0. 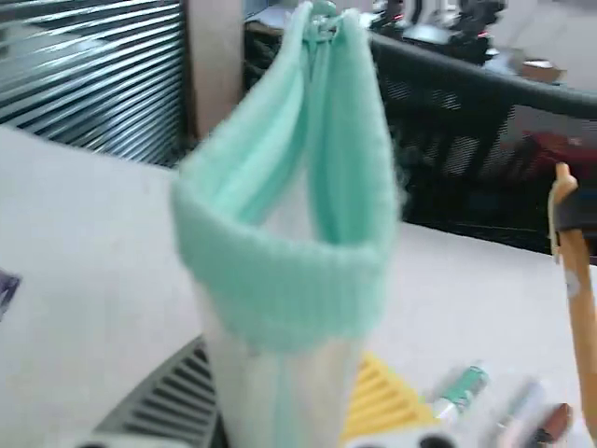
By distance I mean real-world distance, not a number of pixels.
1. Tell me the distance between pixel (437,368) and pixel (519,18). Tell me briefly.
1.775m or so.
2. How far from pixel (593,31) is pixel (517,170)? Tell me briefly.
I'd say 1.561m.
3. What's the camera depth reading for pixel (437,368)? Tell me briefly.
Its depth is about 0.361m.
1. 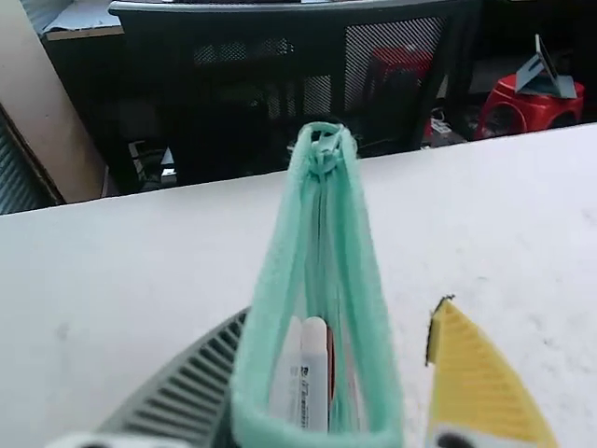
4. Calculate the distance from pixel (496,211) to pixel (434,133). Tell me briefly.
It's about 1.626m.
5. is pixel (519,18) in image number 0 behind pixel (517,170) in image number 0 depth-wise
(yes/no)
Yes
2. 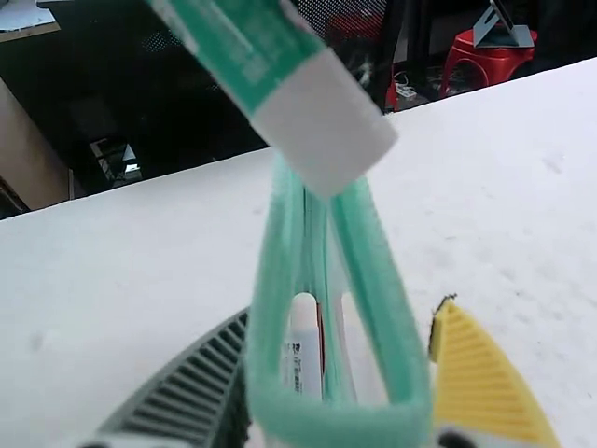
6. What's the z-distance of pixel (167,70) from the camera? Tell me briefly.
It's about 0.543m away.
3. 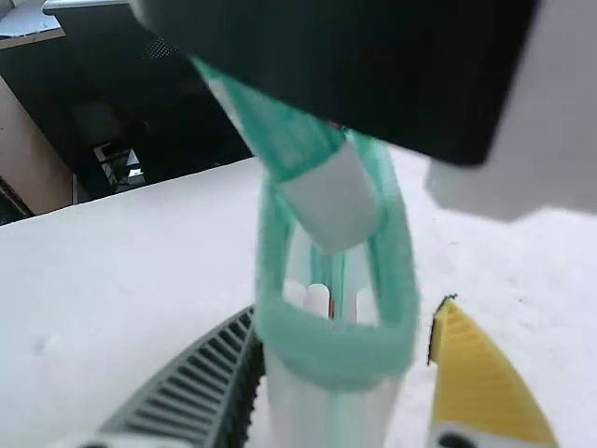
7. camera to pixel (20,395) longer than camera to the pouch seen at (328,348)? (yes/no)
Yes
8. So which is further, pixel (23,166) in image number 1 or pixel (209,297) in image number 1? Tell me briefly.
That would be pixel (23,166) in image number 1.
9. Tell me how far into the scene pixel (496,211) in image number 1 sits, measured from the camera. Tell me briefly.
0.454m, roughly.
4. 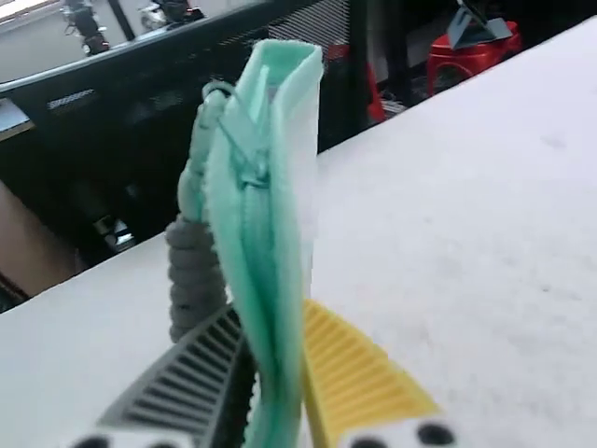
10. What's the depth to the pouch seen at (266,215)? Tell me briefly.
0.102m or so.
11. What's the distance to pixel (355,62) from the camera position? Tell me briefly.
I'd estimate 0.597m.
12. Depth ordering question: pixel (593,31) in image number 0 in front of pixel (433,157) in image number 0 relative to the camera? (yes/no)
No
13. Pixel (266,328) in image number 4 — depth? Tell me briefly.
Approximately 0.105m.
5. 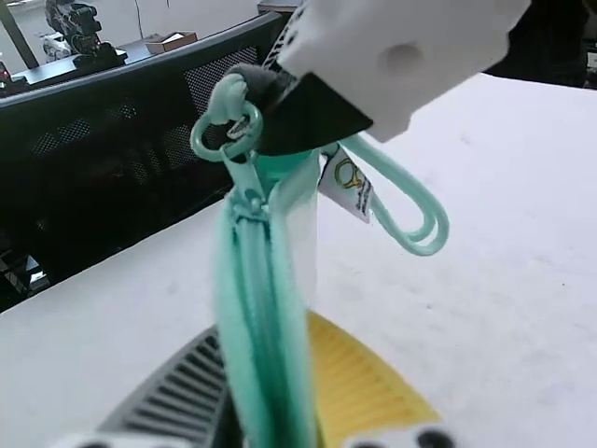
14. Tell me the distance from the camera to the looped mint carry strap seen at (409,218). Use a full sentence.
The camera is 0.436m from the looped mint carry strap seen at (409,218).
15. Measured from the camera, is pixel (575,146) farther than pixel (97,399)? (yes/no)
Yes
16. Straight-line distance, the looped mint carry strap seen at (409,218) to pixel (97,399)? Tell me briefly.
About 0.328m apart.
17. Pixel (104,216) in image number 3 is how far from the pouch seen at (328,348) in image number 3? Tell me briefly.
Close to 0.440m.
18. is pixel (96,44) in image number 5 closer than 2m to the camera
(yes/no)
Yes
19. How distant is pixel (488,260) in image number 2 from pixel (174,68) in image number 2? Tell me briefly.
About 0.437m apart.
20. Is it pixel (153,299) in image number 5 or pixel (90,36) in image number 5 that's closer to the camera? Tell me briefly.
Pixel (153,299) in image number 5, it seems.
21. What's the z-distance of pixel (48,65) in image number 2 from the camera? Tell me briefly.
Maybe 1.226m.
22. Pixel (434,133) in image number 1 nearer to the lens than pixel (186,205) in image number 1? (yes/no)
No
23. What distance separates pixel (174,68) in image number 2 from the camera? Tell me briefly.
The camera is 0.544m from pixel (174,68) in image number 2.
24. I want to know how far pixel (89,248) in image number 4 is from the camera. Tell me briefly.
I'd say 1.351m.
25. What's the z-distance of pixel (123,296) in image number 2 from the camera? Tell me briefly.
Around 0.371m.
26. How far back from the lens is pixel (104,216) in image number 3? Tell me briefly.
Approximately 0.470m.
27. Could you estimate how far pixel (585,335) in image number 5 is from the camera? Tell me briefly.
The depth is 0.294m.
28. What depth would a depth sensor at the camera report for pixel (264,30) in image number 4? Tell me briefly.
Its depth is about 0.483m.
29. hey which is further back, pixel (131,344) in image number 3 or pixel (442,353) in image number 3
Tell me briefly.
Pixel (131,344) in image number 3 is deeper.
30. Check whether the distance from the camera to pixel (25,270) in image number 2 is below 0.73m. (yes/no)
Yes
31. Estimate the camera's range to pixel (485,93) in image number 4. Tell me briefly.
0.532m from the camera.
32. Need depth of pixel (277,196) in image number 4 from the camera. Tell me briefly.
Close to 0.100m.
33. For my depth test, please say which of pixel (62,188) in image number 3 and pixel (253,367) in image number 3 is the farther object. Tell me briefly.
Pixel (62,188) in image number 3 is further.
